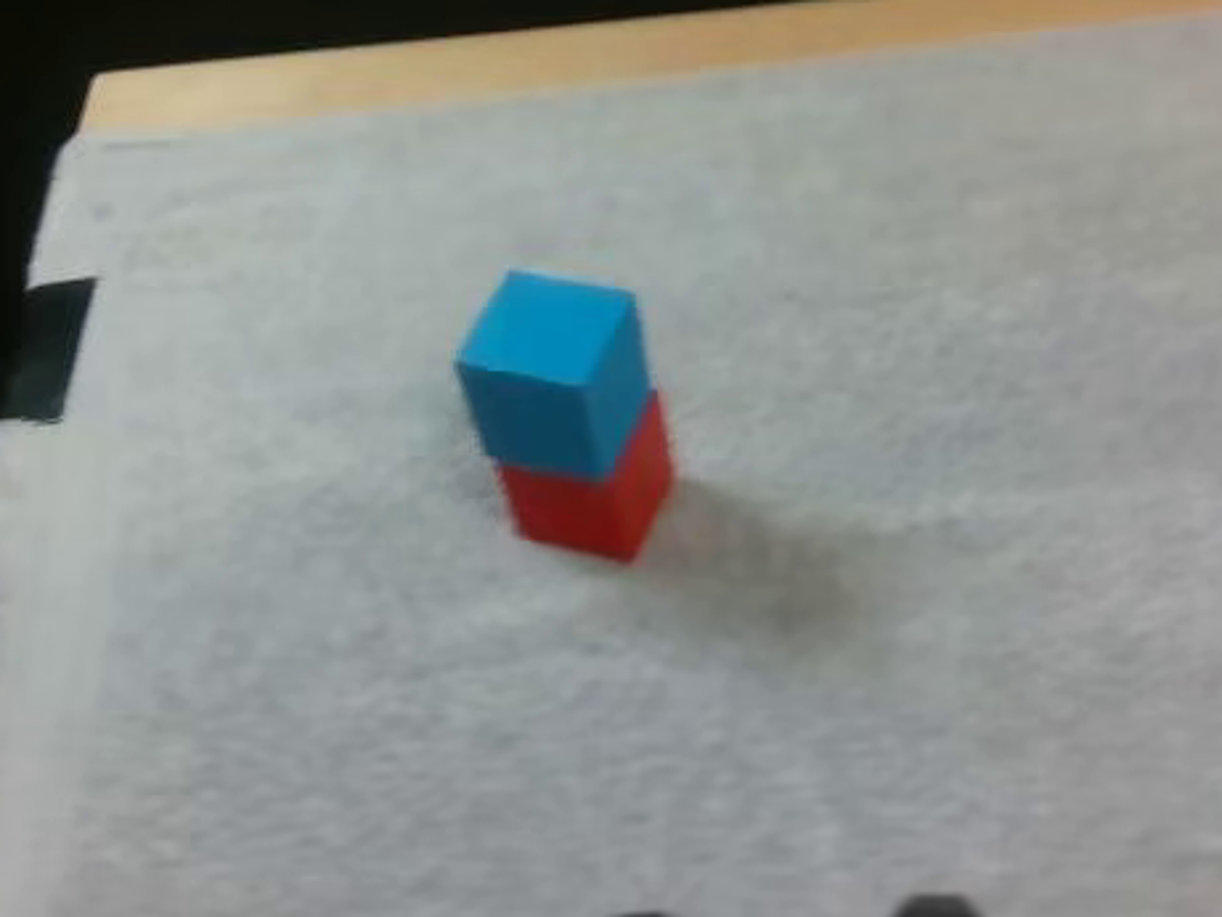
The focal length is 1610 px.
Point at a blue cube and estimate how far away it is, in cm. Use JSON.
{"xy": [555, 380], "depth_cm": 42.8}
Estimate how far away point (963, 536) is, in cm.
48.4
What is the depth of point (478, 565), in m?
0.489
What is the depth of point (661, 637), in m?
0.467
